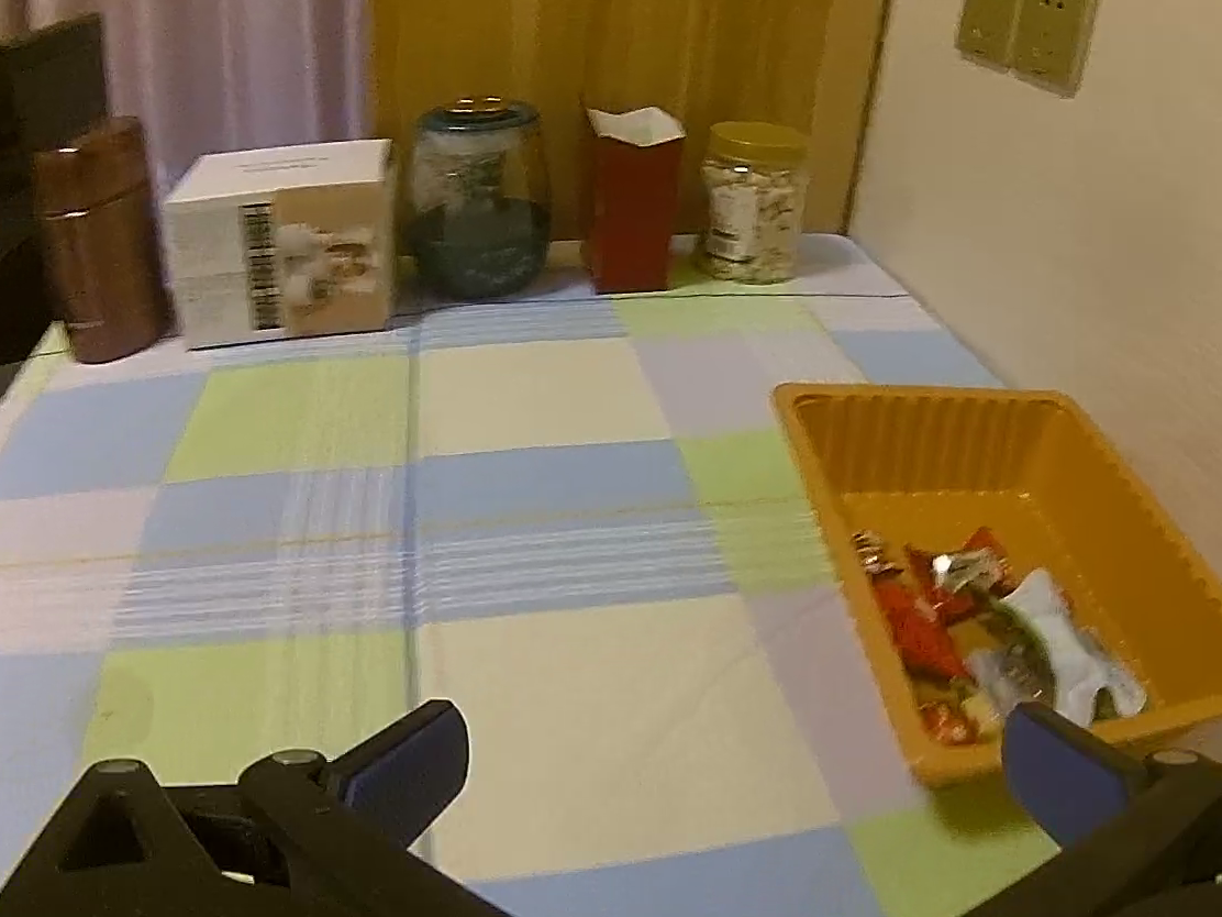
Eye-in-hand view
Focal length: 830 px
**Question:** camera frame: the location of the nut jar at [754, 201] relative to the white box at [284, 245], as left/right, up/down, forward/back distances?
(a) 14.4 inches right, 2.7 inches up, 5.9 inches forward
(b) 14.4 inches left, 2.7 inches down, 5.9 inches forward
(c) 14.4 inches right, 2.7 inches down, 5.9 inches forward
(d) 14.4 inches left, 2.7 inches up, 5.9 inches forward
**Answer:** a

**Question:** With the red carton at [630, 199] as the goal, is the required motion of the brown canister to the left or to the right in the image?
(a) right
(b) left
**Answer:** a

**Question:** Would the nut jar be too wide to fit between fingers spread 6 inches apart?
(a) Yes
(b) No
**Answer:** b

